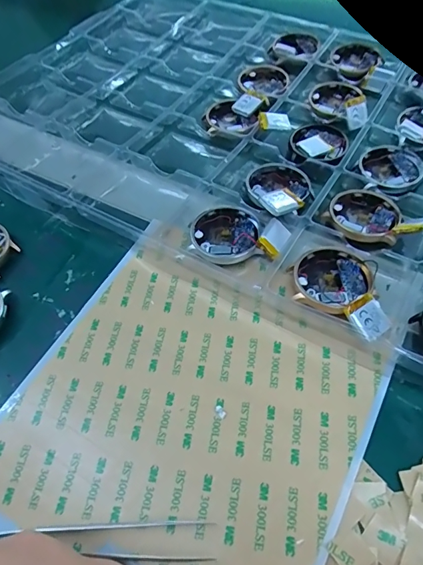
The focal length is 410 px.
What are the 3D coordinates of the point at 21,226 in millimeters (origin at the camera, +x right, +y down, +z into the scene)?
(-133, -39, 287)

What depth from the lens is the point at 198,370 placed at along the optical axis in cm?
21.9

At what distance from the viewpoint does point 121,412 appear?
210 mm

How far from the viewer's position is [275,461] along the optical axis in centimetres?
19.4

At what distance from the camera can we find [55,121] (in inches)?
12.64

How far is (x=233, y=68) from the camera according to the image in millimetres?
382

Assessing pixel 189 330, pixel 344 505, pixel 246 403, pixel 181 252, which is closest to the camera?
pixel 344 505

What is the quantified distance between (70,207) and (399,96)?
28.5 cm

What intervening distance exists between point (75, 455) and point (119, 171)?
196 mm

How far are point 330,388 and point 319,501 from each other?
0.053 m

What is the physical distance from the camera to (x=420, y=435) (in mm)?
197

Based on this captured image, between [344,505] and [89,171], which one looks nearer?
[344,505]

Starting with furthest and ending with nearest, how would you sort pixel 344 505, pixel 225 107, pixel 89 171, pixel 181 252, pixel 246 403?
1. pixel 225 107
2. pixel 89 171
3. pixel 181 252
4. pixel 246 403
5. pixel 344 505

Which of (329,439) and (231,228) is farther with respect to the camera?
(231,228)

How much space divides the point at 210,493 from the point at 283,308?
0.103 m

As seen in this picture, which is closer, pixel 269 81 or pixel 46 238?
pixel 46 238

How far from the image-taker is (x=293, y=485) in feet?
0.616

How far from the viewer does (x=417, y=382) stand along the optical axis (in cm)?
21.1

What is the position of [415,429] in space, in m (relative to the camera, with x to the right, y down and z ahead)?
(0.098, 0.071, 0.198)

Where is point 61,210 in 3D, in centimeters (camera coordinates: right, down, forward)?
(-10.4, -5.0, 28.4)

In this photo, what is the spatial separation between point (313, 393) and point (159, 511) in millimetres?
92

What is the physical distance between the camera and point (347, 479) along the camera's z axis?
0.188 metres

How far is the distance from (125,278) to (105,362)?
0.178ft
